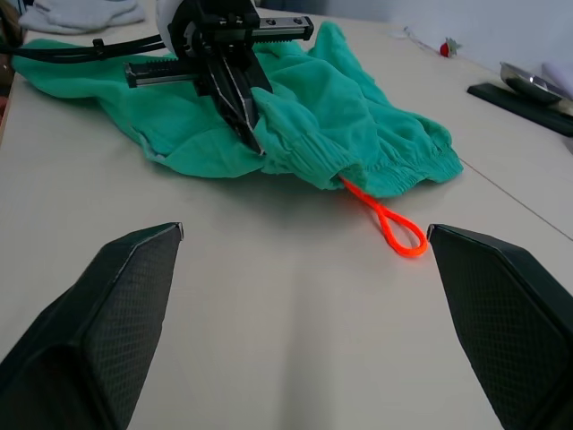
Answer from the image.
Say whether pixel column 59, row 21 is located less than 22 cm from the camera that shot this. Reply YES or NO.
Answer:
NO
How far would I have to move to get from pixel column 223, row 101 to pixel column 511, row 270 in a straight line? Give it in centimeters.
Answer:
18.2 cm
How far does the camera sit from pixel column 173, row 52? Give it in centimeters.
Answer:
24.0 cm
